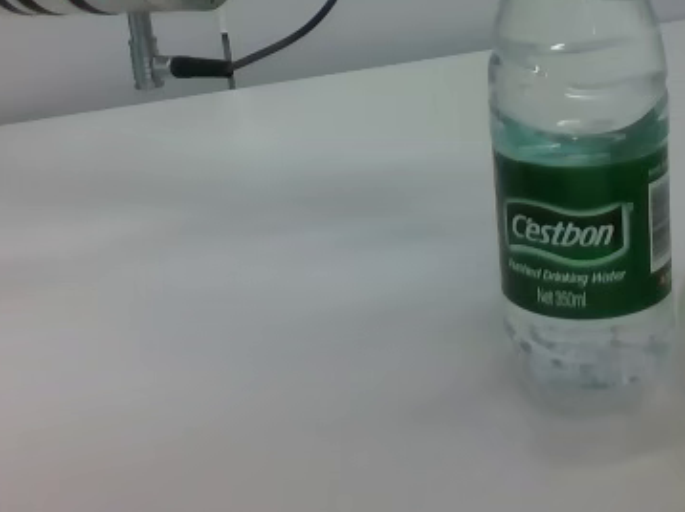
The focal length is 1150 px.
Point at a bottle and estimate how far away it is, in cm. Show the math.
Position in the image: (576, 62)
Endpoints: (493, 132), (667, 126)
Apparent size = √((667 - 493)² + (132 - 126)²) = 174 px
Physical size ≈ 5.5 cm
Distance = focal length × physical size / apparent size = 1150 × 5.5 / 174 = 36.4 cm
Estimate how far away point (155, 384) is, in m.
0.46
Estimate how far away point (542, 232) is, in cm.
36.5
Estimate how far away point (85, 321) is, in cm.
50.6
